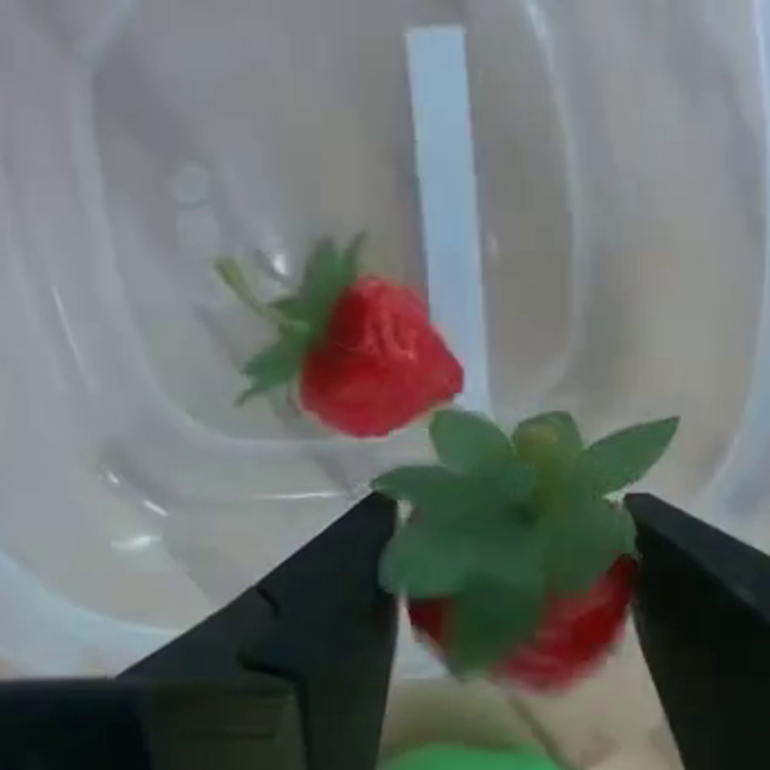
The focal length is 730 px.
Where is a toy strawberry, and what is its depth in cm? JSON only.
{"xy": [362, 349], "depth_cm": 14.6}
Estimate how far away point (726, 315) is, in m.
0.177
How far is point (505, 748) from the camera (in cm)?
20.5
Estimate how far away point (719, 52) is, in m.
0.160
